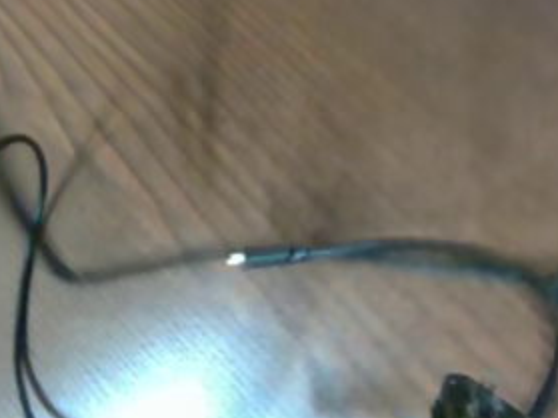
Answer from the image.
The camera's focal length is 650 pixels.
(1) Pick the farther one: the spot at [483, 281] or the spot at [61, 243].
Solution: The spot at [61, 243]
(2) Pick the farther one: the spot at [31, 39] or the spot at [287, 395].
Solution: The spot at [31, 39]
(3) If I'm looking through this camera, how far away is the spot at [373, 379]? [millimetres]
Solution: Approximately 304 millimeters
